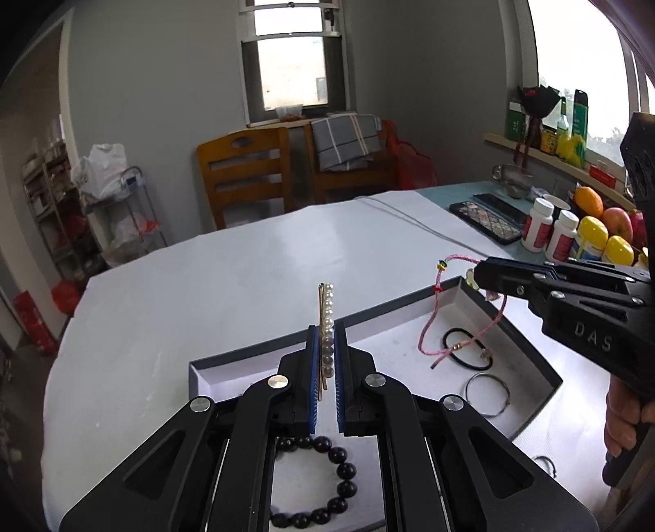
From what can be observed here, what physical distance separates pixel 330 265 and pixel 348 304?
0.08 metres

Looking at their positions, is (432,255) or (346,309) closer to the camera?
(346,309)

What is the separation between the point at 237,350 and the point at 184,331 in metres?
0.12

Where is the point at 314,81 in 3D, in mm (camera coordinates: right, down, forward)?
(-66, -961, 1019)

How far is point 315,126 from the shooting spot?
942 mm

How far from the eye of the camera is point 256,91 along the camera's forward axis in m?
0.96

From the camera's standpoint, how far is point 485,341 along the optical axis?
22.3 centimetres

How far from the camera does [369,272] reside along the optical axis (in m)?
0.34

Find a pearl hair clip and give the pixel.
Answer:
[326, 323]

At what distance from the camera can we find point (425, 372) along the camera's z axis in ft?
0.69

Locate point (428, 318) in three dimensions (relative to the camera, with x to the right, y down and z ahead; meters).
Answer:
(0.112, 0.053, 0.262)

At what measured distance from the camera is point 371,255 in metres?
0.37

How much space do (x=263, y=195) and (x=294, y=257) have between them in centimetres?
79.7

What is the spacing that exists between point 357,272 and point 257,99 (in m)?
1.12

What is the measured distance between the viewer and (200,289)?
333 millimetres

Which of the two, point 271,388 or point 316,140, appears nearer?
point 271,388

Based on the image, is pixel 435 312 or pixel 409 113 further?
pixel 409 113

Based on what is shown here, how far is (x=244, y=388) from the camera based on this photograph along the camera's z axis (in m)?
0.21
